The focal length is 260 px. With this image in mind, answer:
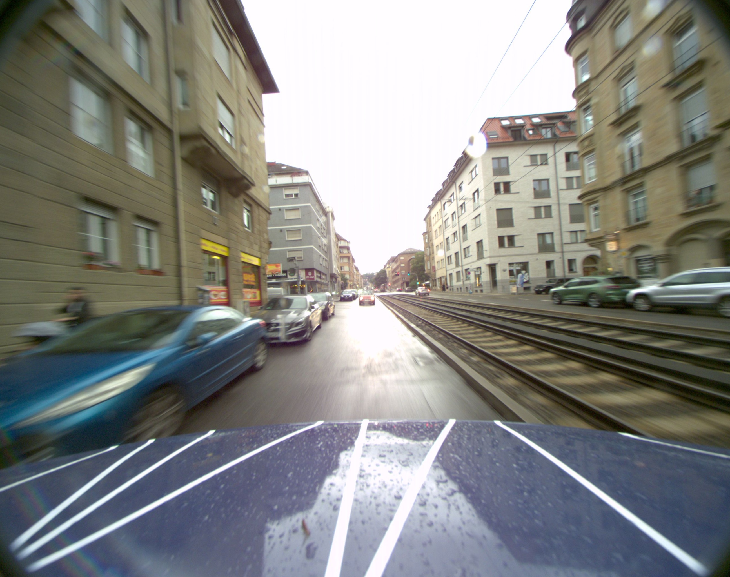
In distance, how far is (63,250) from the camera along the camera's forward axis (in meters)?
5.81

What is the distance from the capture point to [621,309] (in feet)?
42.9

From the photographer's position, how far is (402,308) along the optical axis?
20.9 m

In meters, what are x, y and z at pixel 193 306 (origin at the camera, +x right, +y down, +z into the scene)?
(-6.71, 0.59, 9.92)

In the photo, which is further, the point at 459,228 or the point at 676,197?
the point at 459,228

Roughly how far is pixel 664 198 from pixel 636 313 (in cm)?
746

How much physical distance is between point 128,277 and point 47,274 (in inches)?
73.2

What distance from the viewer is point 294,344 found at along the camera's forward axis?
702 centimetres

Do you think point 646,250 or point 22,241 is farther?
point 646,250

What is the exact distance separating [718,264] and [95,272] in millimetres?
24118

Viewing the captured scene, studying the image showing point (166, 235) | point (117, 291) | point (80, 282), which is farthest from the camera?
point (166, 235)

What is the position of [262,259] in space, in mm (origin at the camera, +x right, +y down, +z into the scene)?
(-6809, -2110, 16747)

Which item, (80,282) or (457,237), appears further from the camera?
(457,237)

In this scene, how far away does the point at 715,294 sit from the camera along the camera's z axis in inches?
335

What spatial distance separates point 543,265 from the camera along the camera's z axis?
33.1 meters

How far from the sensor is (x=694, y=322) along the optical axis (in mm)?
8585

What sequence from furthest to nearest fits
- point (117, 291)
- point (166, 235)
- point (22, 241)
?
point (166, 235) → point (117, 291) → point (22, 241)

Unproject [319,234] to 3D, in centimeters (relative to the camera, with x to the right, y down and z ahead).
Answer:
(-702, -850, 3815)

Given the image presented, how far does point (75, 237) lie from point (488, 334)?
11.4 meters

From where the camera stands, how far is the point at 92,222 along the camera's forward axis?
6.74 m

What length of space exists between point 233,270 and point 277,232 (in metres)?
22.3

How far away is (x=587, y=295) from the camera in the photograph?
44.2ft

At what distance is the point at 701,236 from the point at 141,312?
78.5ft
